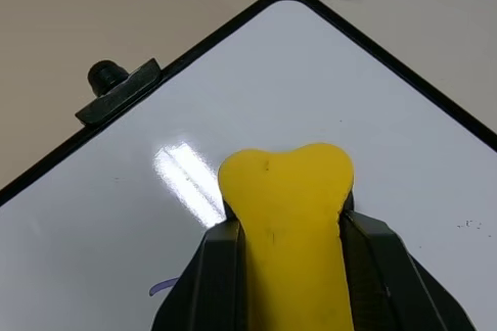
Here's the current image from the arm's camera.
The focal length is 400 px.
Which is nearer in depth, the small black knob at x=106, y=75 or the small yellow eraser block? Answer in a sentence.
Of the small black knob at x=106, y=75 and the small yellow eraser block, the lower depth value goes to the small yellow eraser block.

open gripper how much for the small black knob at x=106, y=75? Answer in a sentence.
The estimated width of the small black knob at x=106, y=75 is 1.2 cm.

